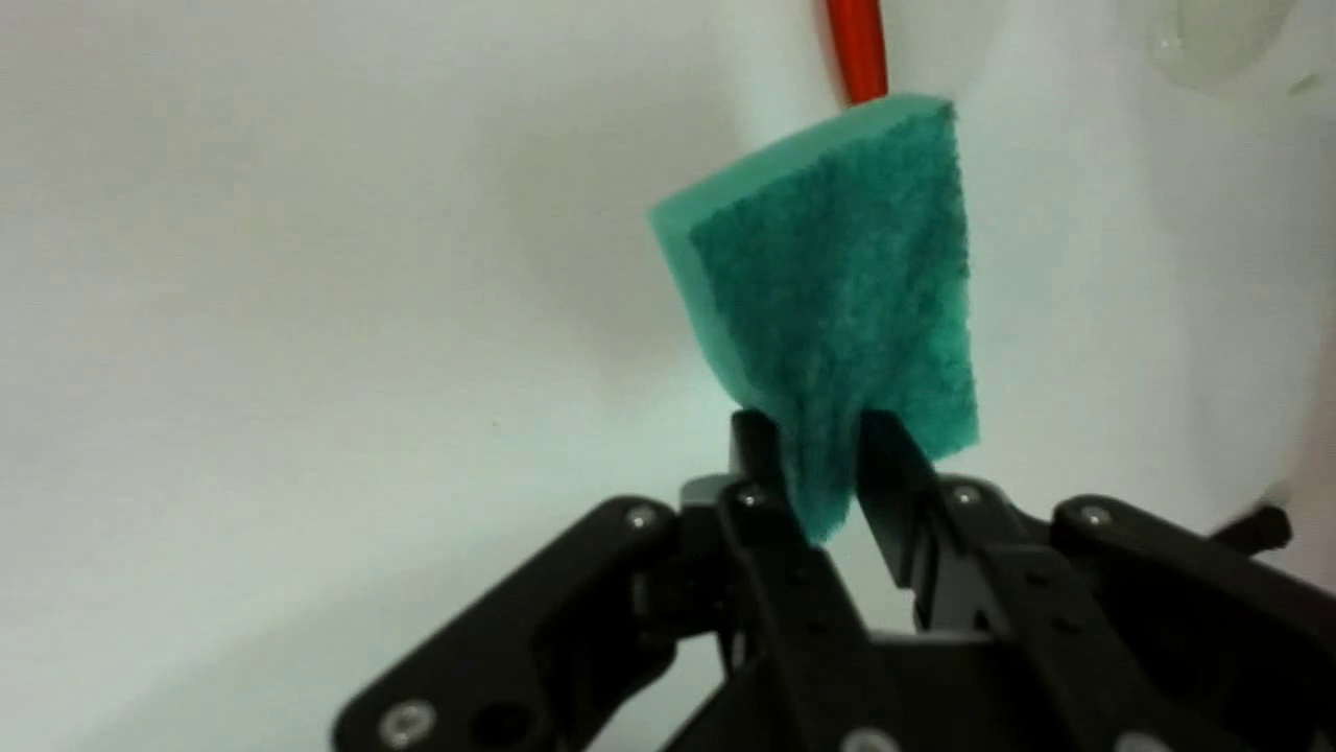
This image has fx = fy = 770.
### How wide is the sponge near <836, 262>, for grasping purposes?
0.057 metres.

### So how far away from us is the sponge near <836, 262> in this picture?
0.149 metres.

